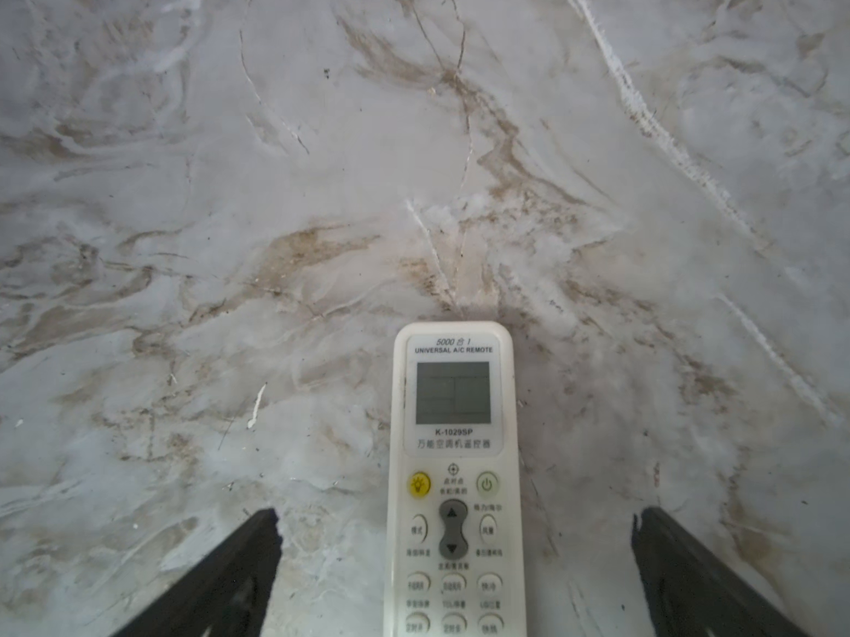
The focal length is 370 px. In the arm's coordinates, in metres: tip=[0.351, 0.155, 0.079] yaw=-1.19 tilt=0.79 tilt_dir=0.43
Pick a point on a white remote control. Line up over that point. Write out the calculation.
White remote control: at (454, 426)
Going straight down, the gripper lands at: (461, 501)
Gap right in the picture: about -0.003 m
Gap up in the picture: about 0.026 m
Picture right, in the arm's axes = (cos(yaw), sin(yaw)) = (cos(-1.19), sin(-1.19)) = (0.372, -0.928)
Picture up, in the arm's axes = (-sin(yaw), cos(yaw)) = (0.928, 0.372)
Move = gap right * picture right + gap up * picture up = -0.003 * (0.372, -0.928) + 0.026 * (0.928, 0.372) = (0.023, 0.012) m
Target = tip + move = (0.351, 0.155) + (0.023, 0.012) = (0.374, 0.167) m
Length of the move = sqrt(0.023^2 + 0.012^2) = 0.026 m
Lined up before the move (within 0.02 m)? 0.026 >= 0.02, so no
